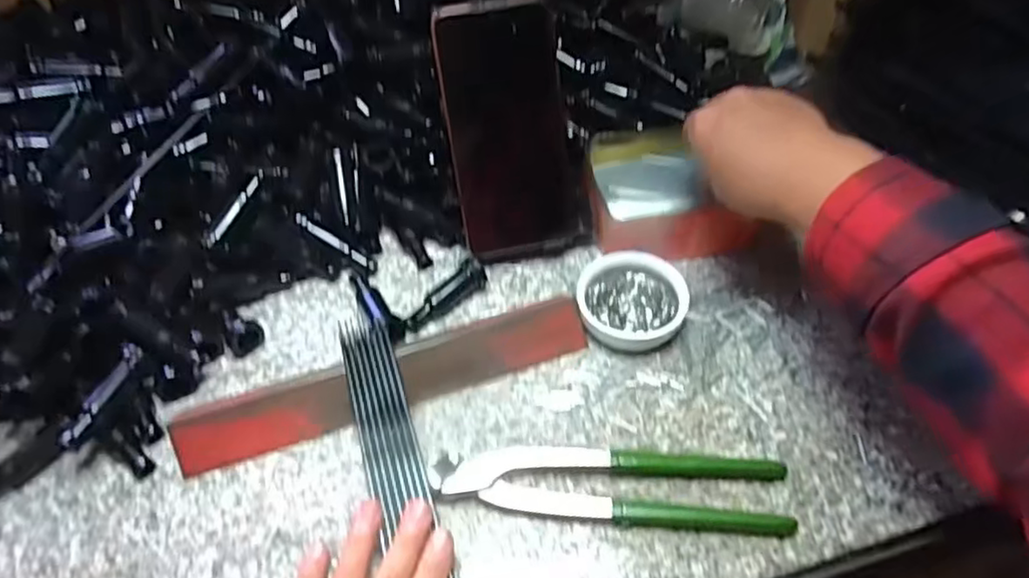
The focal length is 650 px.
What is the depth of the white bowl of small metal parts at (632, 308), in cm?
44.4
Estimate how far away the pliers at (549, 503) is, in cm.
36.9
